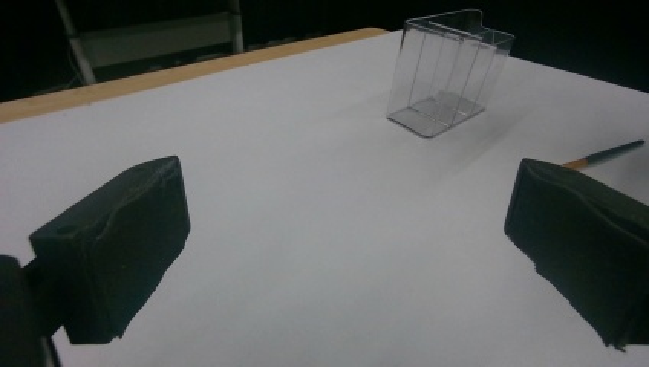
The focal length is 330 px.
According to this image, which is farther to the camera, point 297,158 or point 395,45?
point 395,45

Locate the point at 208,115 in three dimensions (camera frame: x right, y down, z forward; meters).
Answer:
(-0.121, -0.071, 0.350)

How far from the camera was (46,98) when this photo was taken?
39.6 centimetres

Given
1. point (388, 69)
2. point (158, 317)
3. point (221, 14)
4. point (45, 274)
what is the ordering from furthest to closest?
point (221, 14) > point (388, 69) > point (158, 317) > point (45, 274)

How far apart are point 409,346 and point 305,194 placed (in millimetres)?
131

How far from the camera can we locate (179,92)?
1.276ft

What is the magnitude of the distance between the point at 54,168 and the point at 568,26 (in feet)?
2.984

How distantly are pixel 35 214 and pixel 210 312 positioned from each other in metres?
0.152

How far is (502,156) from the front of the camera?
1.067 ft

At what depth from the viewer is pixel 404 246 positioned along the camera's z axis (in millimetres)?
226

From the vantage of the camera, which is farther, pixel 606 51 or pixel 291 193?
pixel 606 51

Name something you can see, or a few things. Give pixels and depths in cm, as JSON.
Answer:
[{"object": "holder", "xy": [447, 72], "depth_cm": 30.9}]

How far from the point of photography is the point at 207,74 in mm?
479

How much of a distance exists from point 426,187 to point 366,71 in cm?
26.6

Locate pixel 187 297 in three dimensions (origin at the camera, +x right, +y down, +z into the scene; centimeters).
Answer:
(-7.7, 6.5, 18.7)

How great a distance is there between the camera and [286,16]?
1.987 meters

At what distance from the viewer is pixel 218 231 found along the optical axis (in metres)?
0.227

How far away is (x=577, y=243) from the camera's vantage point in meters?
0.064
